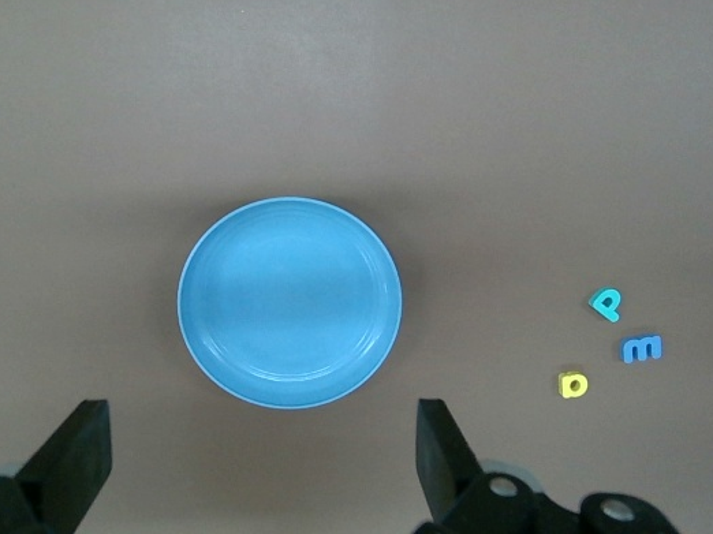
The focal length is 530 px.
Only counting the approach direction, the blue plate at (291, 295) is forward of the fingertip plane by 31.8 cm.
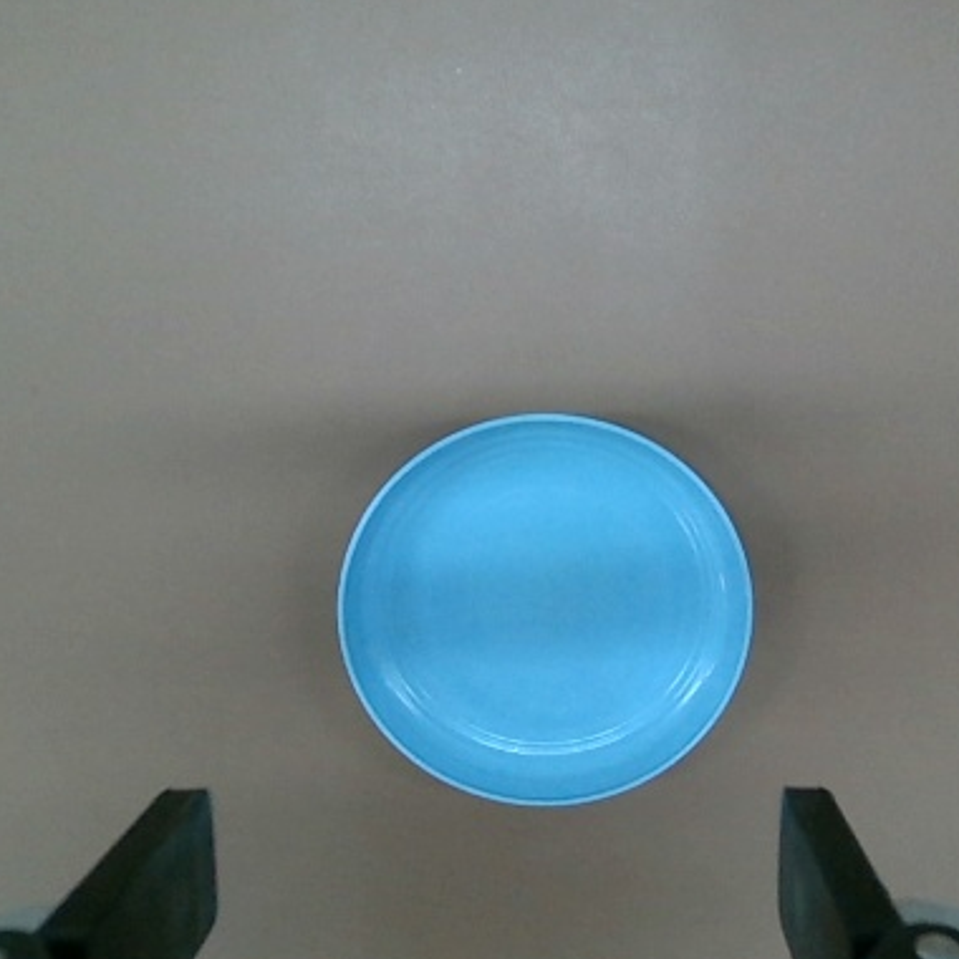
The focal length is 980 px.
Only counting the approach direction, the blue plate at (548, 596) is forward of the fingertip plane by 31.8 cm.
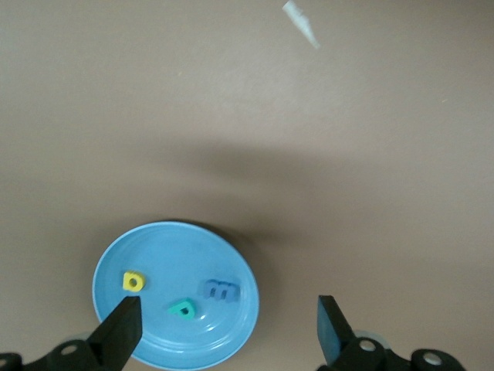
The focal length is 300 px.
Only counting the approach direction, the blue plate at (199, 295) is forward of the fingertip plane by 20.1 cm.
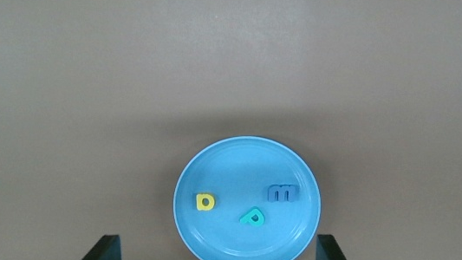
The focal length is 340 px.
Only counting the approach direction, the blue plate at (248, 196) is forward of the fingertip plane by 29.9 cm.
